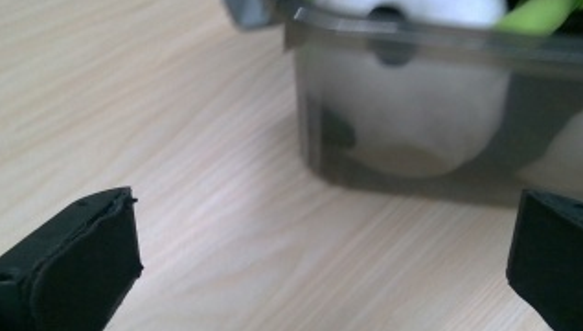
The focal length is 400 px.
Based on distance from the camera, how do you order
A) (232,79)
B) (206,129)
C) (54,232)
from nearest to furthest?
1. (54,232)
2. (206,129)
3. (232,79)

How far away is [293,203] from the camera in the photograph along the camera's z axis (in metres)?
0.240

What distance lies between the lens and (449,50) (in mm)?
129

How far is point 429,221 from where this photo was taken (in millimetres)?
235

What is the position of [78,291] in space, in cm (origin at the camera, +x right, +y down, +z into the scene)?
(-3.7, 2.2, 6.7)

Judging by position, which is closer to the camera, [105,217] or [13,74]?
[105,217]

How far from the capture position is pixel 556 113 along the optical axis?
166mm

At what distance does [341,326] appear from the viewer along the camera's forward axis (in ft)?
0.666

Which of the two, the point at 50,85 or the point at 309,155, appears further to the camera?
the point at 50,85

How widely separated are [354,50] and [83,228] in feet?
0.330

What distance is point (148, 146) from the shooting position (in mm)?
261

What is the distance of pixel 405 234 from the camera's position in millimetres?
230

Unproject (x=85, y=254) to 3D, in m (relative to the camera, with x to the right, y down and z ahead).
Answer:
(-0.037, 0.016, 0.070)

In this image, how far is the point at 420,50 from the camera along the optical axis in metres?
0.131

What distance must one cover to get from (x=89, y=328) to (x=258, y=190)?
175 millimetres

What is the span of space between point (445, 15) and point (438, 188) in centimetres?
10.5

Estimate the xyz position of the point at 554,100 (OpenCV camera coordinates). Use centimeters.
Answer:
(10.4, -2.6, 16.0)

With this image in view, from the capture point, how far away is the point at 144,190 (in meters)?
0.243

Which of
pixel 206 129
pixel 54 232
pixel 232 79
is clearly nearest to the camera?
pixel 54 232

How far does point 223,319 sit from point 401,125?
132 millimetres

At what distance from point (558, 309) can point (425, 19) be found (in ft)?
0.434

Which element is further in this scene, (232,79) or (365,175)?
(232,79)

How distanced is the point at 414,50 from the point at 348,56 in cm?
3.4
